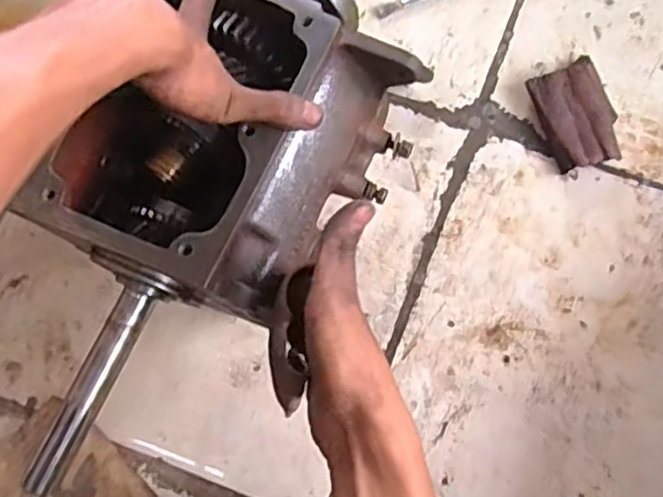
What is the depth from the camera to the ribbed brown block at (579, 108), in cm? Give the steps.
Opposite edges: (559, 69), (595, 166)
Physical size parallel to the image plane ~ 10.2 cm
Apparent size = sqrt((595 - 559)**2 + (166 - 69)**2) = 103 px
Focal length ~ 630 px
Depth = focal length * physical size / apparent size = 630 * 10.2 / 103 = 62.4 cm
